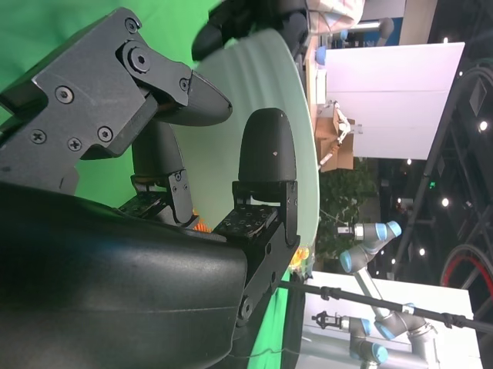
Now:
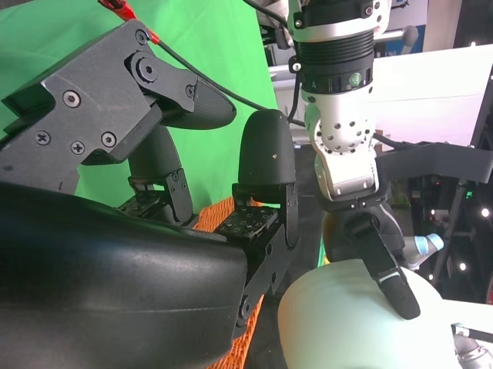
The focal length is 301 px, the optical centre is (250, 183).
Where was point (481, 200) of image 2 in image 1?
[442, 190]
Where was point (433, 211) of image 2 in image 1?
[399, 200]
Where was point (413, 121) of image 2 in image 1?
[384, 113]
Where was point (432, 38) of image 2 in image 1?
[409, 31]
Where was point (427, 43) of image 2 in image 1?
[404, 36]
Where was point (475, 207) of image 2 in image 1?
[437, 197]
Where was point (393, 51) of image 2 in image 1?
[371, 41]
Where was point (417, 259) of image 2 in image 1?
[377, 244]
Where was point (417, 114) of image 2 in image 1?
[388, 106]
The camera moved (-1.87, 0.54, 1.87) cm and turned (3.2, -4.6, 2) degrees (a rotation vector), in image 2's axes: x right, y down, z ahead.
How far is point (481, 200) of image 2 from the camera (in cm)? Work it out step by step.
Same point in image 1: (442, 190)
Lens distortion: small
Without the rotation = (442, 190) rotated by (-3.2, 4.6, -2) degrees = (479, 200)
Parallax in x = 479 - 481 = -2 px, too small to triangulate
Estimated depth ≈ 455.5 cm
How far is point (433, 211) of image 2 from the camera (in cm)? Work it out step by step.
Same point in image 1: (399, 200)
Lens distortion: small
Without the rotation = (399, 200) rotated by (-3.2, 4.6, -2) degrees = (432, 212)
Parallax in x = 432 - 433 = -1 px, too small to triangulate
Estimated depth ≈ 511.3 cm
